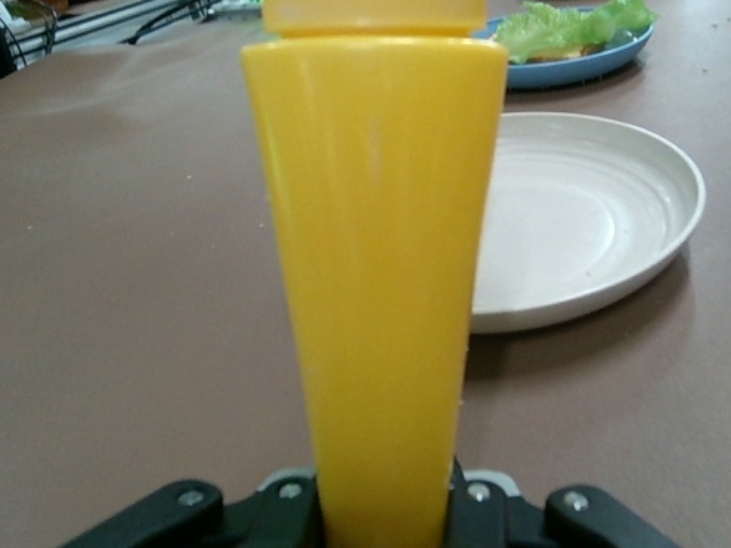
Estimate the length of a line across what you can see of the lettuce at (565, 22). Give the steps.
Actual size: about 13.2 cm
Edge pixels: (495, 39), (645, 5)
Apparent size = sqrt((645 - 495)^2 + (39 - 5)^2) = 154 px
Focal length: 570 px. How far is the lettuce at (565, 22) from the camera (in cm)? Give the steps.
Depth = focal length * actual size / apparent size = 570 * 13.2 / 154 = 48.9 cm
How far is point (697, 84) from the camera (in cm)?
44.0
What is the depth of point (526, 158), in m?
0.35
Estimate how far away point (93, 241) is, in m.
0.37
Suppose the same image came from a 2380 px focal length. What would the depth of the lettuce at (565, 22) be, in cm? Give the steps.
Depth = focal length * actual size / apparent size = 2380 * 13.2 / 154 = 204.0 cm
